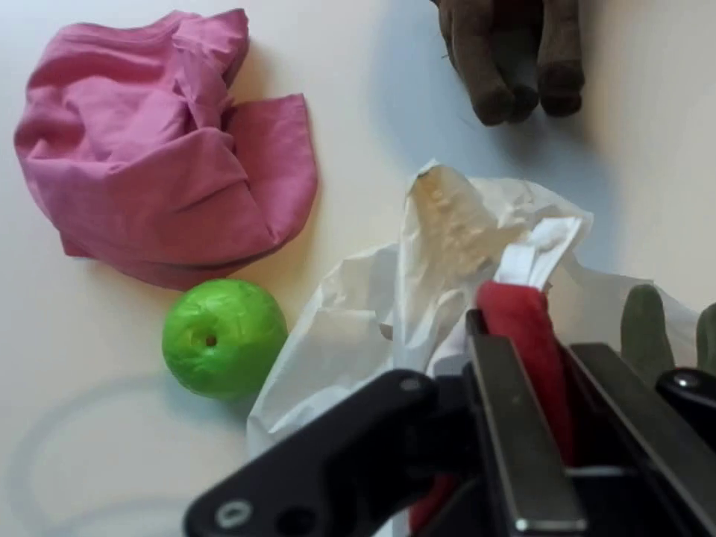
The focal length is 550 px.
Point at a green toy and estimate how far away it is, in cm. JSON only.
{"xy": [224, 327], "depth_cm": 33.0}
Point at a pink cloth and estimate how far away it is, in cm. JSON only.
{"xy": [171, 176], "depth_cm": 34.0}
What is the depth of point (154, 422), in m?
0.391
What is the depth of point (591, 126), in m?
0.420
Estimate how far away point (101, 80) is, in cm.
38.0
